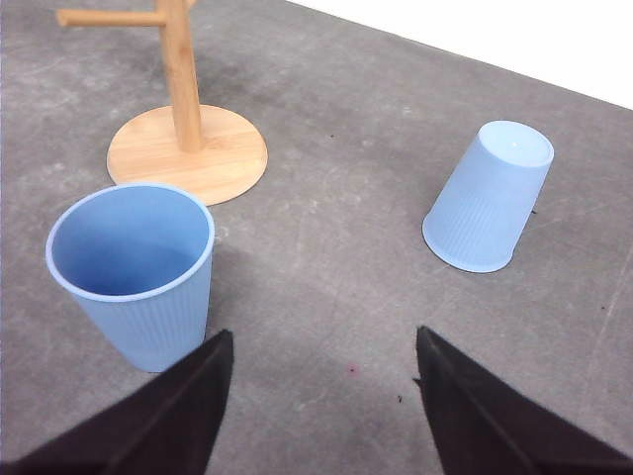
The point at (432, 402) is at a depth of 4 inches.
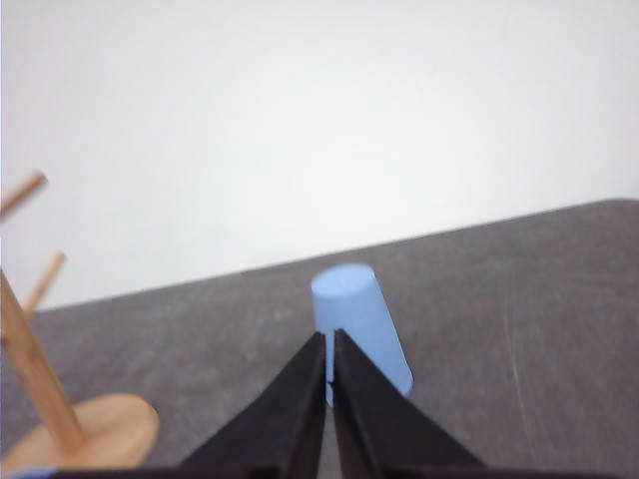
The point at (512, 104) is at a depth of 27 inches.
